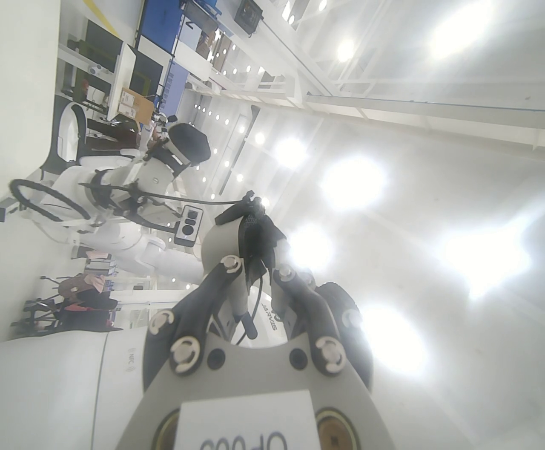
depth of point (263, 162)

527 cm

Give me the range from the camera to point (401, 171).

272 cm

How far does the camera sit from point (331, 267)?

337 cm

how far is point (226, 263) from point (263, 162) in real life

546 cm

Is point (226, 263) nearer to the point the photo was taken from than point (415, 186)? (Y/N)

Y

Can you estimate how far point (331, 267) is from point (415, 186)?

173 cm

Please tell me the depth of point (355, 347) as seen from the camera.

7 cm

